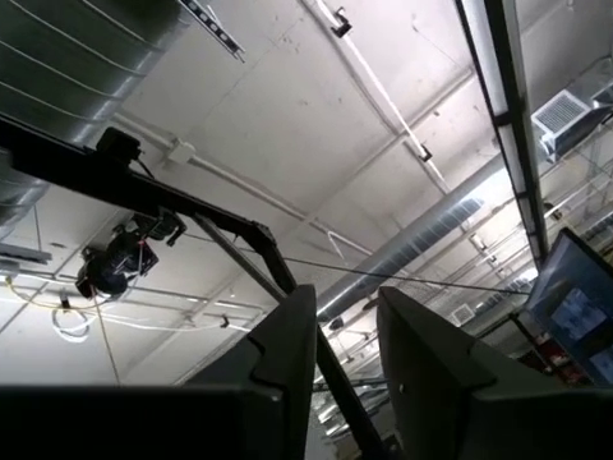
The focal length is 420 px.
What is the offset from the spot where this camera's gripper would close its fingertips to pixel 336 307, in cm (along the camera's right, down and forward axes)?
(28.3, 73.8, 395.5)

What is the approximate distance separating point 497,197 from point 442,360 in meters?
4.377

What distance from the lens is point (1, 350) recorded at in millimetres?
2966

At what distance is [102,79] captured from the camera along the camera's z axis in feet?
4.566

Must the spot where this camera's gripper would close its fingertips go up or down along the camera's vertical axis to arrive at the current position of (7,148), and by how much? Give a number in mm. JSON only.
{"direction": "up", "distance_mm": 126}

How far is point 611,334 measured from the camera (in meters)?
1.048

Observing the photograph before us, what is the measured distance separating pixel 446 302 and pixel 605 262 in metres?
4.963

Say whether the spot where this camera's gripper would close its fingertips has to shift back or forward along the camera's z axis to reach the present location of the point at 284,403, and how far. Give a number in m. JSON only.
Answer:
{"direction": "back", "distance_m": 0.053}

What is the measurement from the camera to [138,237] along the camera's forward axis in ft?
8.236

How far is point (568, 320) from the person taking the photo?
1236 millimetres

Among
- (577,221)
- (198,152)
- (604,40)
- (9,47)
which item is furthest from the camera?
(577,221)

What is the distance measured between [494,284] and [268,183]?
438.0 centimetres

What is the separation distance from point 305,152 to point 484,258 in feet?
11.365

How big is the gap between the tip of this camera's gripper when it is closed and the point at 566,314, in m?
1.383

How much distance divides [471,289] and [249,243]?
5.337 m

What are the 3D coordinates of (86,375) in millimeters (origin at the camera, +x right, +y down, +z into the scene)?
(-1920, 1263, 3588)

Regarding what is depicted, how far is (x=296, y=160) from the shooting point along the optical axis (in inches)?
115.17

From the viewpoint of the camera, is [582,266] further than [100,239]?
No

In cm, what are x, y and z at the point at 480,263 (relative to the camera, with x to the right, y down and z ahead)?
(227.6, 44.2, 538.8)

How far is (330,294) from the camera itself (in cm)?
405.6

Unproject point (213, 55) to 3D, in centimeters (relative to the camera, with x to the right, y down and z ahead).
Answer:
(-47.7, -89.7, 213.1)

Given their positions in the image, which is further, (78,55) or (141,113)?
(141,113)

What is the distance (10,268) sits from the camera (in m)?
2.510

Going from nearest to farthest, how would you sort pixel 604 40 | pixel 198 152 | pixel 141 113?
pixel 141 113 < pixel 198 152 < pixel 604 40

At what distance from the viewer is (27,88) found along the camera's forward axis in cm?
130.8

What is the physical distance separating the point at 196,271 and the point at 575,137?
3.354 meters
